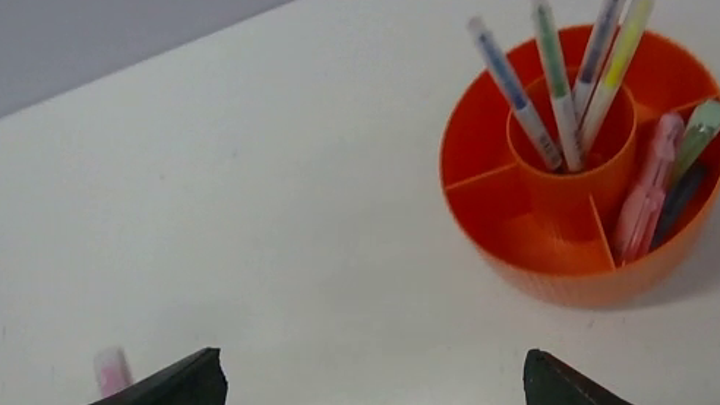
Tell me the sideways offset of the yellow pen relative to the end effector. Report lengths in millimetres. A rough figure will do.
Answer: I'd say 108mm right.
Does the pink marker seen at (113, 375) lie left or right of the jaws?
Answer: Should be left.
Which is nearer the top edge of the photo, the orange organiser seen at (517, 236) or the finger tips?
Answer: The orange organiser seen at (517, 236) is closer to the top edge than the finger tips.
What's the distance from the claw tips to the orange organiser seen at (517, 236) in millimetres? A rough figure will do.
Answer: The fingertips are 246mm from the orange organiser.
